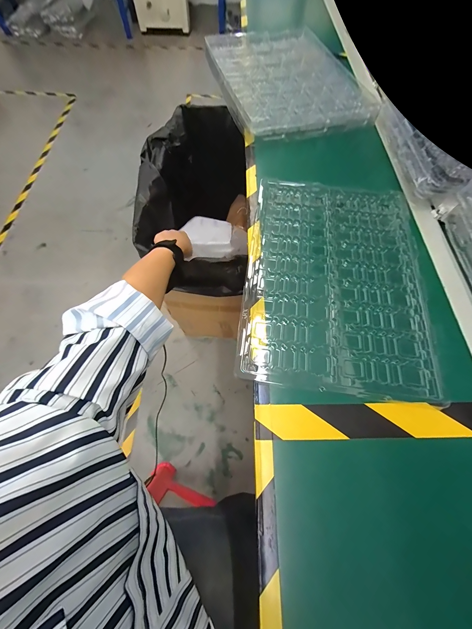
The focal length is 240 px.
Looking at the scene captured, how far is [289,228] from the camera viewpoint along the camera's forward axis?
405 millimetres

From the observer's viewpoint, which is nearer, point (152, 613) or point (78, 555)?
point (78, 555)

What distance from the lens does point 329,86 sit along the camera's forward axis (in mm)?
576

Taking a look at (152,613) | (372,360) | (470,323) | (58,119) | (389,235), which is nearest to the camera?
(152,613)

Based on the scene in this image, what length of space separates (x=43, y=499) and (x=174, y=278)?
1.484 feet

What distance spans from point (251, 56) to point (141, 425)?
1.250m

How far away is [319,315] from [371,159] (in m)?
0.476

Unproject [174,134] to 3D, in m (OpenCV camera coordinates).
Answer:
(-0.185, -0.544, 0.717)

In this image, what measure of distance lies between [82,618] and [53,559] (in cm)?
6.0

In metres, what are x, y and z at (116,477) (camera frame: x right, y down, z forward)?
(-0.099, 0.135, 0.196)

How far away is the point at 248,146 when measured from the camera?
1.675ft

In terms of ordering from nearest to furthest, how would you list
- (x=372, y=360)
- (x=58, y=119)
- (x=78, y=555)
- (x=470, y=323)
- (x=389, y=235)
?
(x=78, y=555) → (x=372, y=360) → (x=470, y=323) → (x=389, y=235) → (x=58, y=119)

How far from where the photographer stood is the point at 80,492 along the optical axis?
0.164 m

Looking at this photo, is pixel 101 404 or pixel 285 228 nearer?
pixel 101 404

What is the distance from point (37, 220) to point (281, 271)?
1.672m

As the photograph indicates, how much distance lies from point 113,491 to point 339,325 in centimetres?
30.7

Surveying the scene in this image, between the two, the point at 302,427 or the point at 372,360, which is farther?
the point at 372,360

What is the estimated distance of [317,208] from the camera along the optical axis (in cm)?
42.8

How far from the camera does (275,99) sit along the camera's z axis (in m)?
0.543

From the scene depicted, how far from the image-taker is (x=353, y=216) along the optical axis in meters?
0.421

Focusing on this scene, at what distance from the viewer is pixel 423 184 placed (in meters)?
0.401

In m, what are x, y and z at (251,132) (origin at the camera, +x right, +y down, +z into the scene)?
(0.034, -0.385, 0.501)

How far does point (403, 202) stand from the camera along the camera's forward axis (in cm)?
43.9
